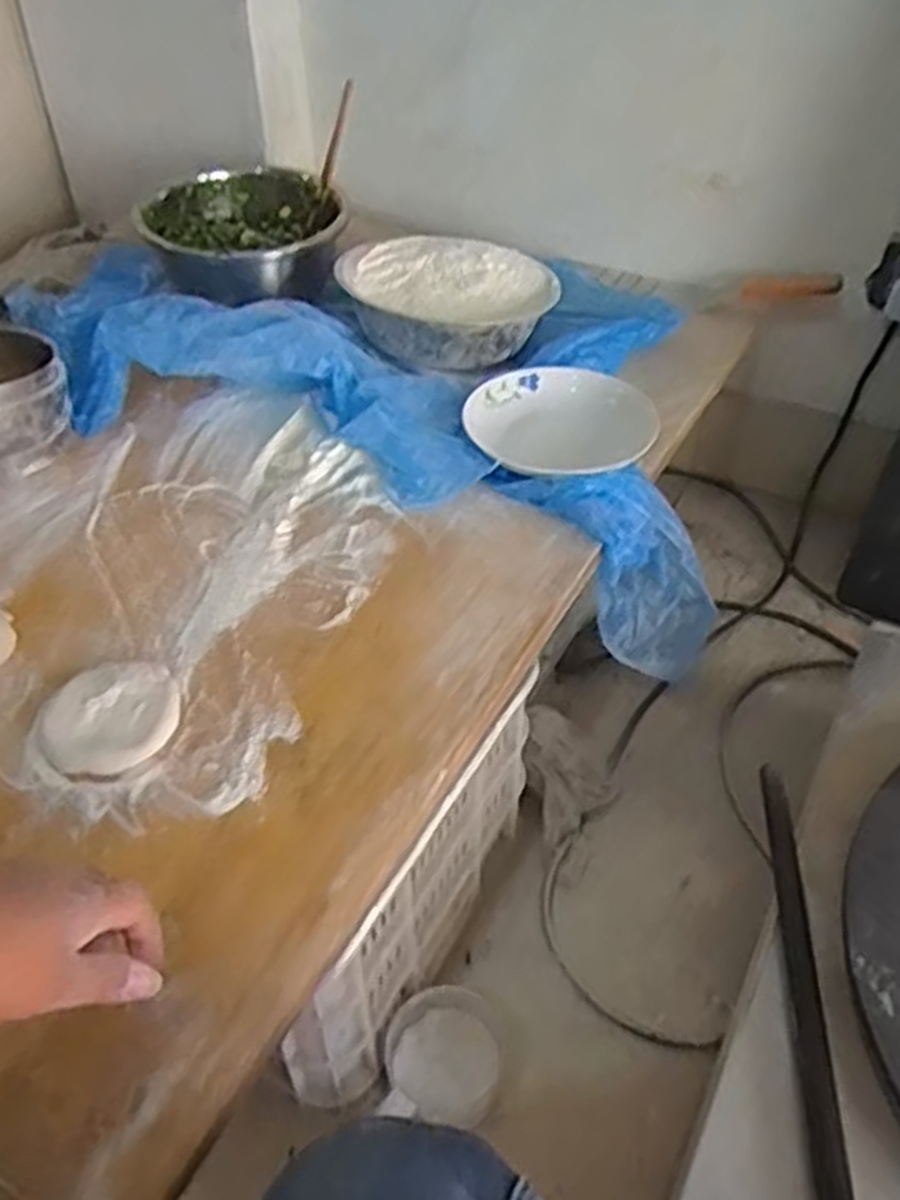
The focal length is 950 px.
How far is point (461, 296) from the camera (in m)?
1.05
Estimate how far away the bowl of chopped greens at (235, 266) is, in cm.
117.8
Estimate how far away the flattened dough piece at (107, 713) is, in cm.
71.8
